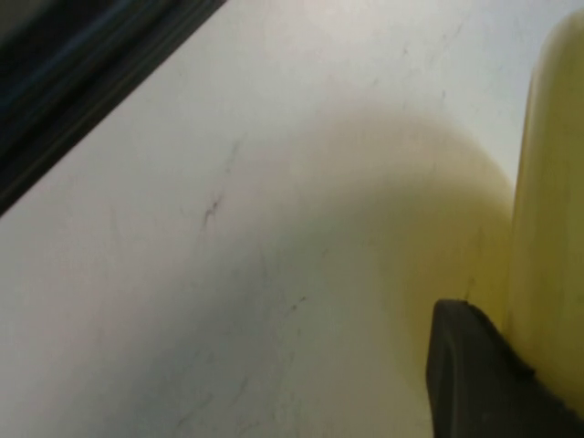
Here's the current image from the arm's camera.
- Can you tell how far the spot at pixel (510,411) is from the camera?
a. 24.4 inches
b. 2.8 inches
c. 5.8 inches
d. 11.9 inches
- b.
